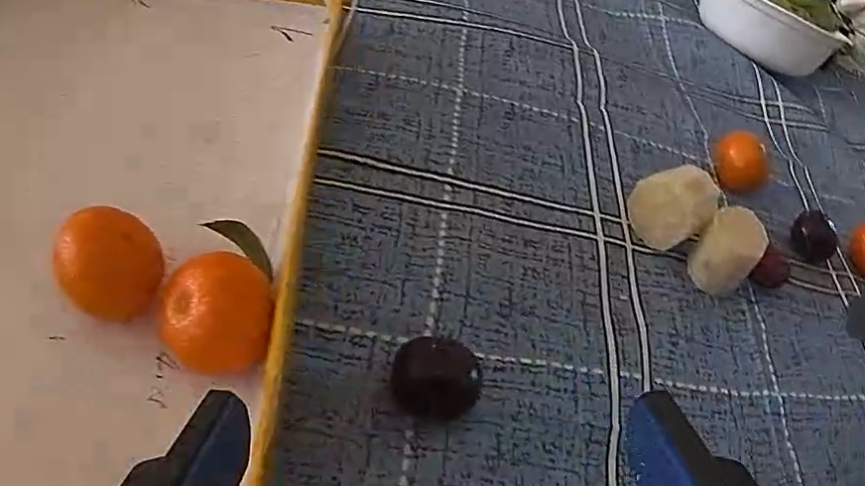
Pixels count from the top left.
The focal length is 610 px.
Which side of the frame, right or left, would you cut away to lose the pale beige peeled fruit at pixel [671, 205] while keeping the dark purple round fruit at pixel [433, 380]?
right
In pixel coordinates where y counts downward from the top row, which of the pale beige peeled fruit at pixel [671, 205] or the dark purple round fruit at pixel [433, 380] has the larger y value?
the dark purple round fruit
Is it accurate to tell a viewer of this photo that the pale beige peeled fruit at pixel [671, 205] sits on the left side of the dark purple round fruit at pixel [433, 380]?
no
